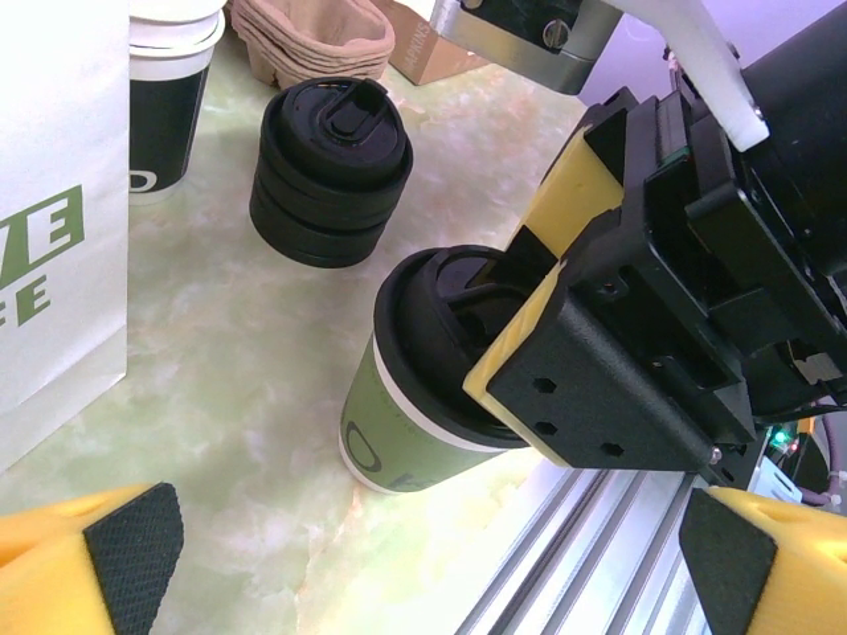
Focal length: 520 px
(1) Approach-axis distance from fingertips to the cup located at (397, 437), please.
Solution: 8.9 centimetres
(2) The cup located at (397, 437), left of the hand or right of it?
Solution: left
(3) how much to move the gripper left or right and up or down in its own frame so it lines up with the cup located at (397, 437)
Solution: 1.3 centimetres to the left, 7.1 centimetres down
